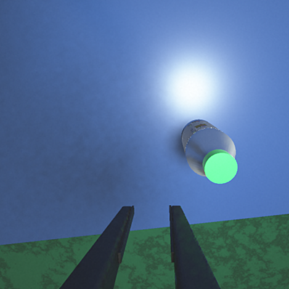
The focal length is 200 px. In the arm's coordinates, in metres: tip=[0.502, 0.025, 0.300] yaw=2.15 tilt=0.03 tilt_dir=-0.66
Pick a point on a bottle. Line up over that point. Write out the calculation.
Bottle: at (209, 151)
Going straight down, the gripper lands at: (162, 141)
Offset right in the image ≈ 0.053 m
Offset up in the image ≈ 0.022 m (measured parallel to the ground, though from here the point appears below the landing spot)
Image right, in the arm's axes = (cos(yaw), sin(yaw)) = (cos(2.15), sin(2.15)) = (-0.547, 0.837)
Image up, in the arm's axes = (-sin(yaw), cos(yaw)) = (-0.837, -0.547)
Move = offset right × image right + offset up × image up = 0.053 × (-0.547, 0.837) + 0.022 × (-0.837, -0.547) = (-0.047, 0.032) m
Target = tip + move = (0.502, 0.025) + (-0.047, 0.032) = (0.455, 0.057) m
Distance to move = √((-0.047)² + 0.032²) = 0.057 m
Lined up before moving (within 0.02 m)? 0.057 ≥ 0.02, so no
